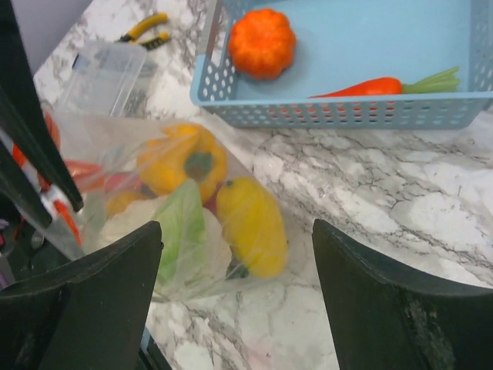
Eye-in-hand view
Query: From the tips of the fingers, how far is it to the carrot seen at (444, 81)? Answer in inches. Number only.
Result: 10.7
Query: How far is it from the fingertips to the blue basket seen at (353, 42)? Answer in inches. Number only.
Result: 12.7
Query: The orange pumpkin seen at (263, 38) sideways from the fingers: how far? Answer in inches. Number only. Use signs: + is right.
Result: +1.0
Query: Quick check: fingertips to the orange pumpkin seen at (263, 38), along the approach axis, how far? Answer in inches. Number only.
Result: 10.9
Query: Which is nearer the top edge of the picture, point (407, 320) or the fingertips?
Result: the fingertips
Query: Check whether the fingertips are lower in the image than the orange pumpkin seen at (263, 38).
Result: yes
